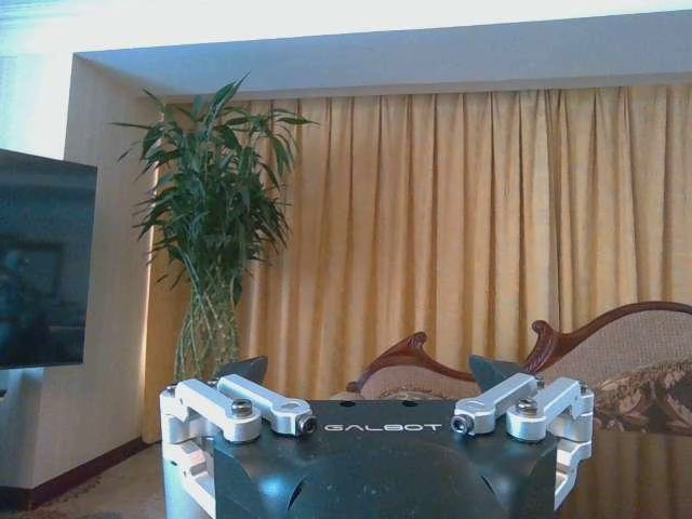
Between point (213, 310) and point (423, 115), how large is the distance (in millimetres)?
1741

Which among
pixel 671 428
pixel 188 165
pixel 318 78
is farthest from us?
pixel 318 78

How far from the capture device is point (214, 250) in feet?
6.616

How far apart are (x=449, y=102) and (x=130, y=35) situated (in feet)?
5.973

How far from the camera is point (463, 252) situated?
256.5 cm

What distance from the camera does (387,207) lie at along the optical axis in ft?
8.761

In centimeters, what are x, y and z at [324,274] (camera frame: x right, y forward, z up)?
(-14.7, 269.7, -6.1)

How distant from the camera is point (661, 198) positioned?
2.430 meters

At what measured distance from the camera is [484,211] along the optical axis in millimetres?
2558

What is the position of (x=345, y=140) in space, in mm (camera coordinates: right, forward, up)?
(-18, 2746, 803)

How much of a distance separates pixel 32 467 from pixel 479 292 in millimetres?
2479

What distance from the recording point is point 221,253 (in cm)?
202.4

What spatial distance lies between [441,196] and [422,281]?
1.773 feet

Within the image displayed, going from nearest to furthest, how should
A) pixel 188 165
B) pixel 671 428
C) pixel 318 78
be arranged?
pixel 671 428, pixel 188 165, pixel 318 78

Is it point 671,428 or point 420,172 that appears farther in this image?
point 420,172

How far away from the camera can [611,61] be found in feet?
7.070

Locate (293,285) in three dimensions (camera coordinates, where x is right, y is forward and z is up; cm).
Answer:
(-34.7, 271.1, -13.7)

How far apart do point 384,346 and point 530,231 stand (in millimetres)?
1097

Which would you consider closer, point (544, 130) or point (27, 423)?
point (27, 423)

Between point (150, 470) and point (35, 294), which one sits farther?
point (150, 470)

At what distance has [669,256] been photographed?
7.915ft

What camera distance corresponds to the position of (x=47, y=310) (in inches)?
74.66

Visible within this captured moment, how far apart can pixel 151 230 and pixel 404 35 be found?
6.319 ft
